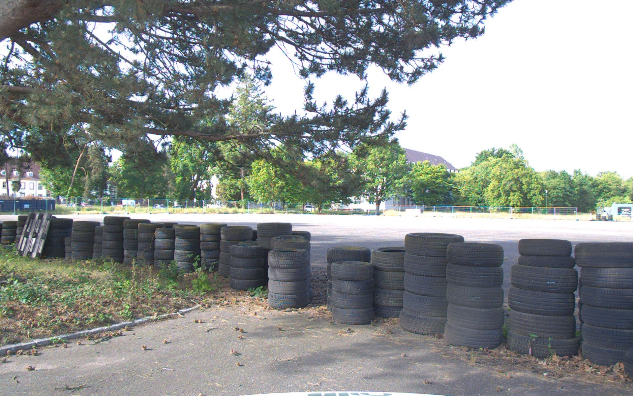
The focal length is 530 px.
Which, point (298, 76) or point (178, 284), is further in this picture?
point (298, 76)

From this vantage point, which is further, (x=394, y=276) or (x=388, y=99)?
(x=388, y=99)

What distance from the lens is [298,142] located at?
1156cm

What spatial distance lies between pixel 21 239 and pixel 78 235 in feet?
8.56

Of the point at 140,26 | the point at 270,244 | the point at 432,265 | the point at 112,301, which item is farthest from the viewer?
the point at 270,244

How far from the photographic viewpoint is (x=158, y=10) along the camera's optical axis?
3399 millimetres

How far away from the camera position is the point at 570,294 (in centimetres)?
557

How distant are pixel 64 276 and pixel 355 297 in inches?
229

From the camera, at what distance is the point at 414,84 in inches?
359

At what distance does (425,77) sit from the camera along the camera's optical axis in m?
9.24

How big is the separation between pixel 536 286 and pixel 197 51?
411 centimetres

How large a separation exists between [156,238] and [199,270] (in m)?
1.69

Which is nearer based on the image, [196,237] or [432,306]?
[432,306]

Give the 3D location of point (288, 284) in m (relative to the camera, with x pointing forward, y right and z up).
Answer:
(7.86, -0.48, -1.27)

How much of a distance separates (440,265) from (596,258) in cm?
171

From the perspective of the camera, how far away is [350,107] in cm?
1079

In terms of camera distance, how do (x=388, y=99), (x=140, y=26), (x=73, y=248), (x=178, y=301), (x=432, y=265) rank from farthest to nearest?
(x=73, y=248) > (x=388, y=99) > (x=178, y=301) > (x=432, y=265) > (x=140, y=26)

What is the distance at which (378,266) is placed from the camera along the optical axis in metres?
7.21

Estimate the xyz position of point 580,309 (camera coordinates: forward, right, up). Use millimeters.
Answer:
(5525, 2688, -1131)

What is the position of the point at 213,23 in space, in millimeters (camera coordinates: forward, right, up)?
(3948, -805, 1209)

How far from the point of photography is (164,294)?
804cm

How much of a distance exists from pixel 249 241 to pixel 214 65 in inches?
292

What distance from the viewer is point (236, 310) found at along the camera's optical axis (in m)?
7.89
